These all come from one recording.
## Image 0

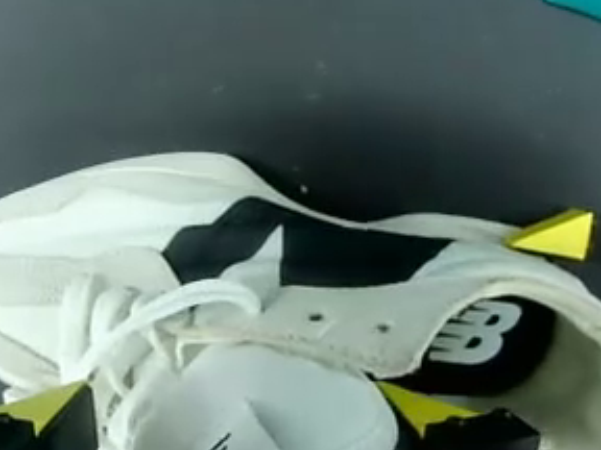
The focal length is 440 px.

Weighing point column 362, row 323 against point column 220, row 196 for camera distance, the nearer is point column 362, row 323.
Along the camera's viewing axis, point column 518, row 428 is 0.072 m out.
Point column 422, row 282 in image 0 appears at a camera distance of 0.117 m.
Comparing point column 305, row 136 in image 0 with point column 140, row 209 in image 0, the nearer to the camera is point column 140, row 209 in image 0.
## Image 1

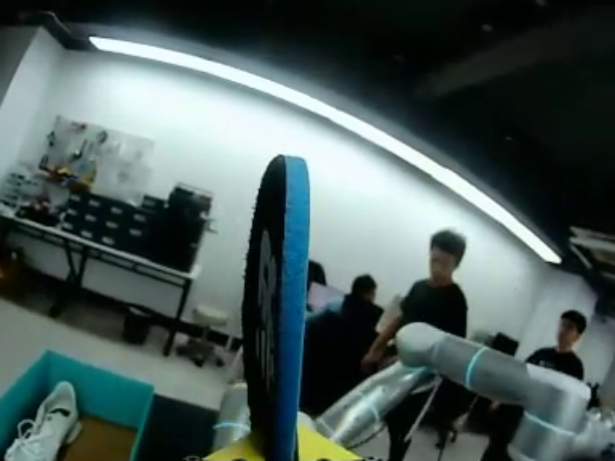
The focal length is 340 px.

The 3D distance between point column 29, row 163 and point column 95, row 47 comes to 1.370 m.
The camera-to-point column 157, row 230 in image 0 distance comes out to 0.145 m.
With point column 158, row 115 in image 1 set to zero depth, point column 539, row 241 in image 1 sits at 0.676 m.
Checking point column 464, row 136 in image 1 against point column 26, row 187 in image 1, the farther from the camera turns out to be point column 464, row 136 in image 1.
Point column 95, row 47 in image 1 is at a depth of 2.628 m.
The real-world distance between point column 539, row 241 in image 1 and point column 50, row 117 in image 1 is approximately 5.702 m.
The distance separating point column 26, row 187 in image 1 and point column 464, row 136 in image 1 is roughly 4.416 m.
